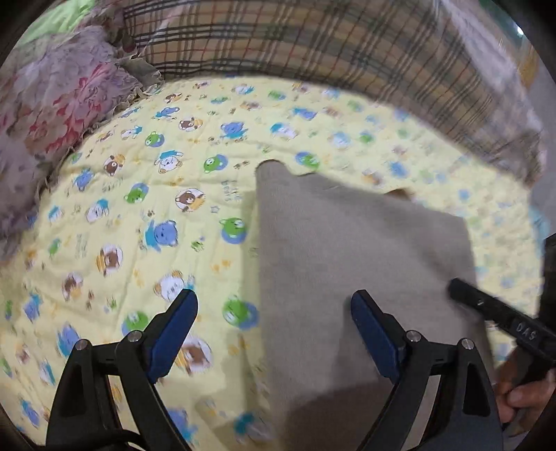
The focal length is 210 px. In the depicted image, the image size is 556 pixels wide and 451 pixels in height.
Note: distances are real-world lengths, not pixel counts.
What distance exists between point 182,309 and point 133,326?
0.275 ft

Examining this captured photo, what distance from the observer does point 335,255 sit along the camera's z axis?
14.2 cm

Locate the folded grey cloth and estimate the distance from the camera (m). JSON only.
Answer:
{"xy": [354, 264], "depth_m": 0.139}

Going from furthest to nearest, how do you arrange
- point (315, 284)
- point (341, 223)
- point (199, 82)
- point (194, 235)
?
point (199, 82)
point (194, 235)
point (341, 223)
point (315, 284)

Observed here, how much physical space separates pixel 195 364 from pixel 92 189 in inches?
8.58

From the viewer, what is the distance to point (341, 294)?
0.126m

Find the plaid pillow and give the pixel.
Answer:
(313, 45)

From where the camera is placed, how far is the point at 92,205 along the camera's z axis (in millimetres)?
171

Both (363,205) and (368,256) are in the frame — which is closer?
(368,256)

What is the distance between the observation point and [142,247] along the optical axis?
16.6cm

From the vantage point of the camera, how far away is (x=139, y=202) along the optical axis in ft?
0.610

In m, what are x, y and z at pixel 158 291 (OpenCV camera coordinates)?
(-0.091, 0.047, 0.150)

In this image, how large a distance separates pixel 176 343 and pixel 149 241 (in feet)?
0.393

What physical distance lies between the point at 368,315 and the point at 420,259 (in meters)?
0.097

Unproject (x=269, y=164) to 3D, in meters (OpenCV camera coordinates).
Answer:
(-0.003, -0.064, 0.193)

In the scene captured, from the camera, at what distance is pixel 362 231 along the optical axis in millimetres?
156

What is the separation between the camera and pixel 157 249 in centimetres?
16.8

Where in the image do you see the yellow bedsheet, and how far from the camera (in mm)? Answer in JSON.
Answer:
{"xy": [139, 215], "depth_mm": 180}

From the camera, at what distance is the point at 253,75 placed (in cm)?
30.2

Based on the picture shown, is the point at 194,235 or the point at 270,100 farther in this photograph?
the point at 270,100
